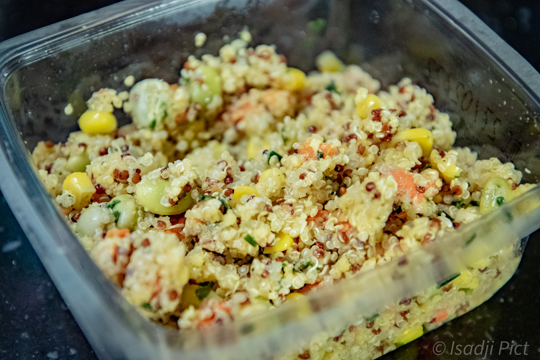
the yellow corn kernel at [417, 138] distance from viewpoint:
0.17 m
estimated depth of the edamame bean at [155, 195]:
0.16 m
